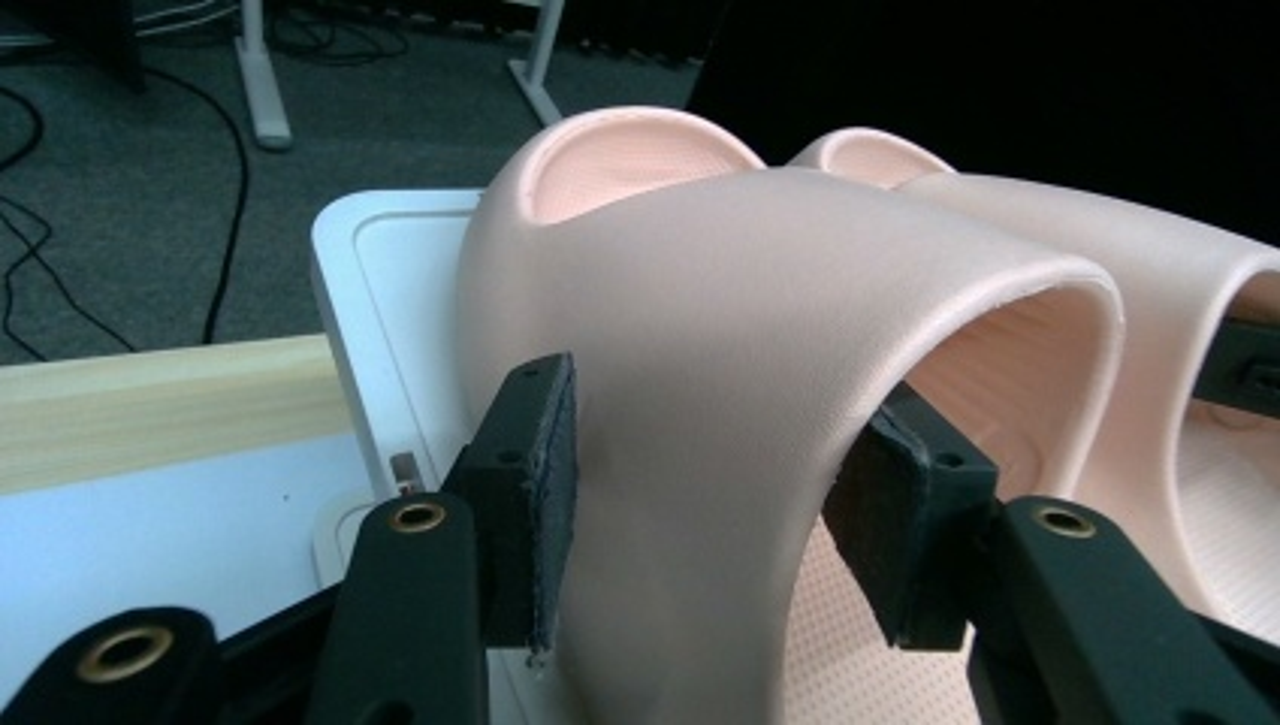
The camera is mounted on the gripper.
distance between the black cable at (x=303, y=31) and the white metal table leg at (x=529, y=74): 61.9 centimeters
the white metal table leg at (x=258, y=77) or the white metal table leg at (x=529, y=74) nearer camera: the white metal table leg at (x=258, y=77)
